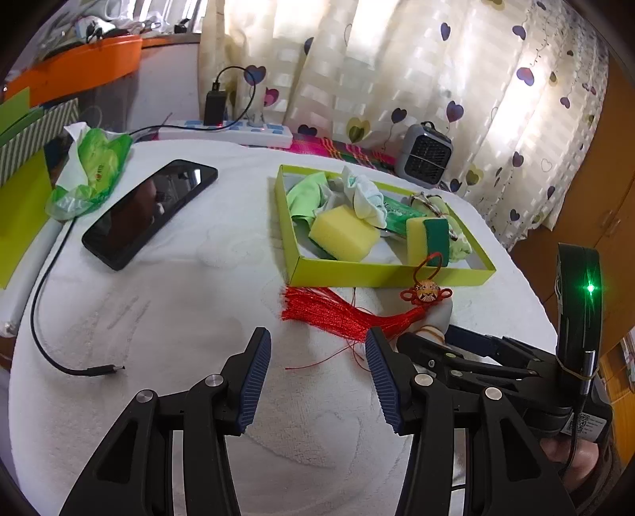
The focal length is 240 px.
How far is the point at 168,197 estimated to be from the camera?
207 mm

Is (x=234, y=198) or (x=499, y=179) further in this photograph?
(x=499, y=179)

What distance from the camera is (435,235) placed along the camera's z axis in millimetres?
227

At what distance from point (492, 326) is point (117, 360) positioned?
0.378 m

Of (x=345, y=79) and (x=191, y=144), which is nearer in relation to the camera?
(x=191, y=144)

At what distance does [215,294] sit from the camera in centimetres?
17.2

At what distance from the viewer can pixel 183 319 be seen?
151 mm

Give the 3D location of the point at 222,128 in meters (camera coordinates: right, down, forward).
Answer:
(-0.162, -0.242, 0.346)

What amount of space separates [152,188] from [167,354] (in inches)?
7.09

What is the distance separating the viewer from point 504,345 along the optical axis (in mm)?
155

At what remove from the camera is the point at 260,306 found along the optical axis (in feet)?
0.582

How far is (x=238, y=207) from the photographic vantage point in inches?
9.54

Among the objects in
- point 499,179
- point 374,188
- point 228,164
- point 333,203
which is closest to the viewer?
point 374,188

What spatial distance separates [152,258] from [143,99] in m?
0.459

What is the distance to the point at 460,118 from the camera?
0.493m

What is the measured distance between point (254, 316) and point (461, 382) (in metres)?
0.141

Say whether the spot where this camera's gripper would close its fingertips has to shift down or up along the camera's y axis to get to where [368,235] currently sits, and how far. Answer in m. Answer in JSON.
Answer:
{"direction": "up", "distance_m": 0.065}

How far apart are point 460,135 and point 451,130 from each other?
2.9 centimetres

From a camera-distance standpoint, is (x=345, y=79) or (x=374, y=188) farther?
(x=345, y=79)

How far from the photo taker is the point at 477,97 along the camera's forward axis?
1.376 ft

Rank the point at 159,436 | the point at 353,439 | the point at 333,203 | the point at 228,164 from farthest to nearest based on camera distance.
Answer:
the point at 228,164
the point at 333,203
the point at 353,439
the point at 159,436

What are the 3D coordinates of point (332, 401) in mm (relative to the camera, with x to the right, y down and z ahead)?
(10, 88, 145)

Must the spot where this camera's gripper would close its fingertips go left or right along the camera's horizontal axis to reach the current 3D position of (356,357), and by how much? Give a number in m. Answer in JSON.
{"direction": "right", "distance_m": 0.030}

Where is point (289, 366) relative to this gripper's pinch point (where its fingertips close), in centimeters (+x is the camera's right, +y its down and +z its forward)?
(-1.8, 3.0, 2.3)

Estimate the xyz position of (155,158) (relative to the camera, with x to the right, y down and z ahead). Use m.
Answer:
(-0.223, -0.153, 0.259)

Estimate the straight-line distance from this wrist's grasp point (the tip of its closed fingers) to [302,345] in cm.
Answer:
4.2

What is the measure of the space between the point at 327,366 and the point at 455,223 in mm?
258
